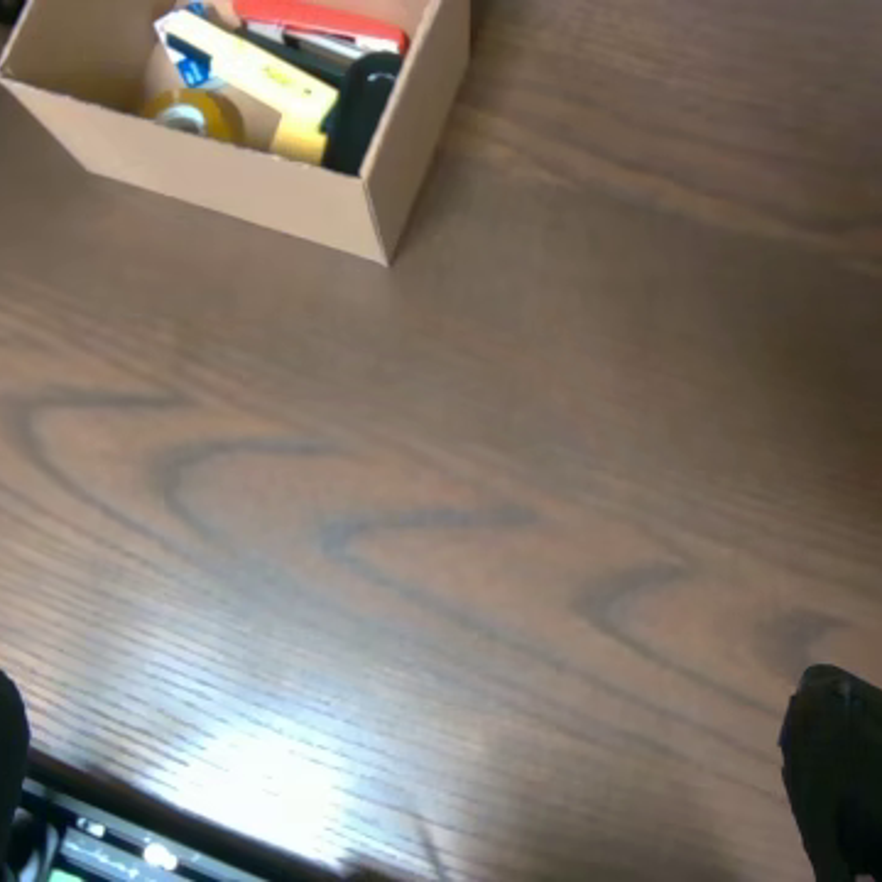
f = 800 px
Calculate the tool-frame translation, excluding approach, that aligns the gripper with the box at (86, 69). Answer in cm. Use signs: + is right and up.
(-16.9, 7.5)
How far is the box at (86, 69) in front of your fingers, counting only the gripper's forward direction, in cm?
40.1
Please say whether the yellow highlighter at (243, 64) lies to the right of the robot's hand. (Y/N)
N
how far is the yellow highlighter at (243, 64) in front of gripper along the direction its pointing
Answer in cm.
40.8
